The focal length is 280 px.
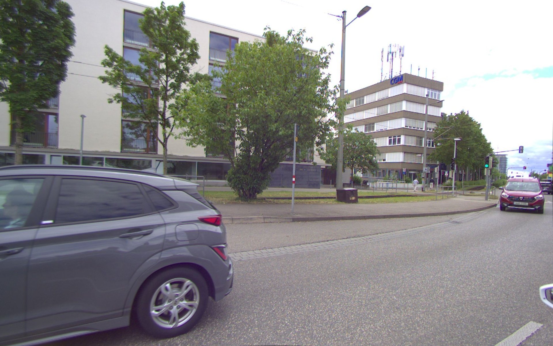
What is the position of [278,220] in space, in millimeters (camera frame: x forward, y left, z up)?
(8641, 13, -1333)

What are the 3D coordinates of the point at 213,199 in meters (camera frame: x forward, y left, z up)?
(3.00, 0.69, -0.25)

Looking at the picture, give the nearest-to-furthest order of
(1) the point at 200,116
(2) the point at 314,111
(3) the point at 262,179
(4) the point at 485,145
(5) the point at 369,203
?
(1) the point at 200,116 → (2) the point at 314,111 → (3) the point at 262,179 → (5) the point at 369,203 → (4) the point at 485,145

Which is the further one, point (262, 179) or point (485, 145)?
point (485, 145)

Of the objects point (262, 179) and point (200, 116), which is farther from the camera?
point (262, 179)

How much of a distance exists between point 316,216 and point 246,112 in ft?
13.7

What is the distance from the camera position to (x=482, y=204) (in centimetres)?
1597

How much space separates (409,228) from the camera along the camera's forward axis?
876 centimetres

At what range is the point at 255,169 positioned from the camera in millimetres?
11989

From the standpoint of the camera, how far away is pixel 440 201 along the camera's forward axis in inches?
632

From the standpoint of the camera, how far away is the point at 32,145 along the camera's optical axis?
1959cm

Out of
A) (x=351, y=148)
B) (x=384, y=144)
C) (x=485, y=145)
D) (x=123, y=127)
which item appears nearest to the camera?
(x=123, y=127)

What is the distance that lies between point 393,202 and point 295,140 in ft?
21.0

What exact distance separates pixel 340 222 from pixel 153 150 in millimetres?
18905

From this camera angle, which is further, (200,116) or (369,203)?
(369,203)

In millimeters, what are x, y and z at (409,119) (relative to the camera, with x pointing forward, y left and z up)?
(57921, -26862, 10929)

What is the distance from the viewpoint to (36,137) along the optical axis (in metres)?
21.7

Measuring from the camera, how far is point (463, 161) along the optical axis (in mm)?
60494

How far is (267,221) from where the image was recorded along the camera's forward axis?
27.8ft

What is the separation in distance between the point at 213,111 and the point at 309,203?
17.8 feet

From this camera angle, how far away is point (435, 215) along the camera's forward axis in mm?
11502

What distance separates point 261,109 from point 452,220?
26.8 feet

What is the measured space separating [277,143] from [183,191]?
9.31 meters
